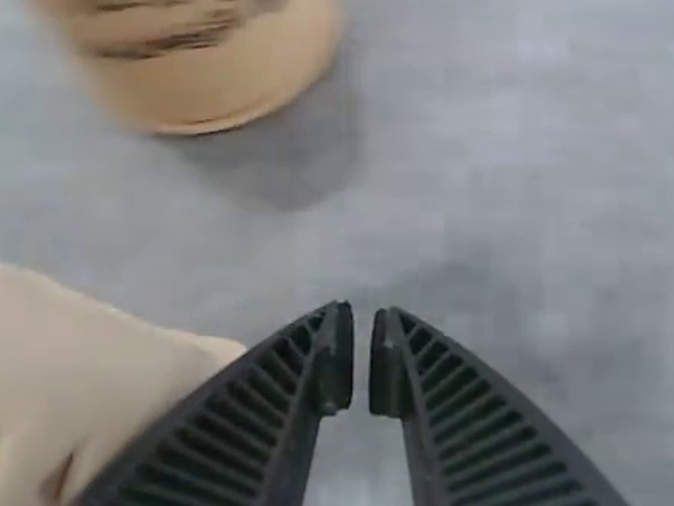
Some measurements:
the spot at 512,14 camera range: 177 mm
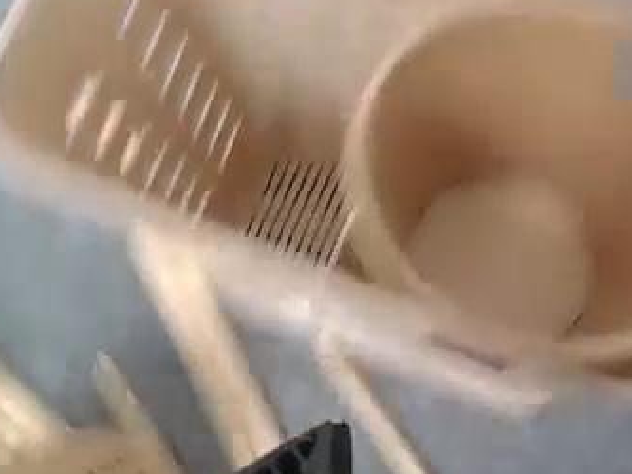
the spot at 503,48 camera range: 176 mm
